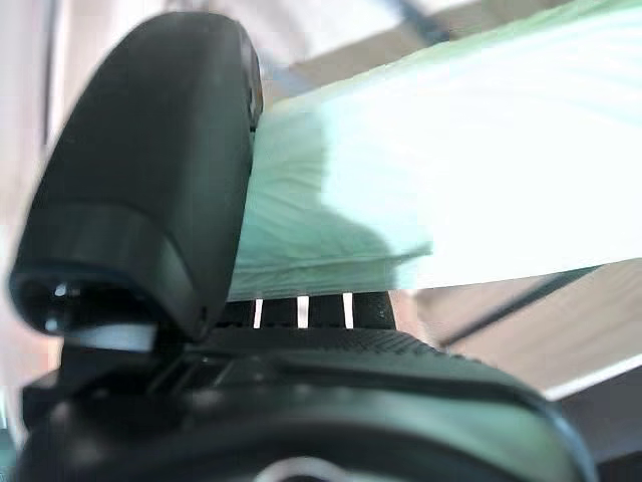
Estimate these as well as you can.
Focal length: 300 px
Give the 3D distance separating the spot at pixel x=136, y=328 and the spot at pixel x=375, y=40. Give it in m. 0.211 m
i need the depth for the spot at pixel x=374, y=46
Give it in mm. 191 mm
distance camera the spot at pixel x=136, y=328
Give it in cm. 5.5 cm
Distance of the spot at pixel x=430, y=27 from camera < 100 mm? no
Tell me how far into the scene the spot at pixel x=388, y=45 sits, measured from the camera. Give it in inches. 7.4 in
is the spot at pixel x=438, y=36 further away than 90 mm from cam yes
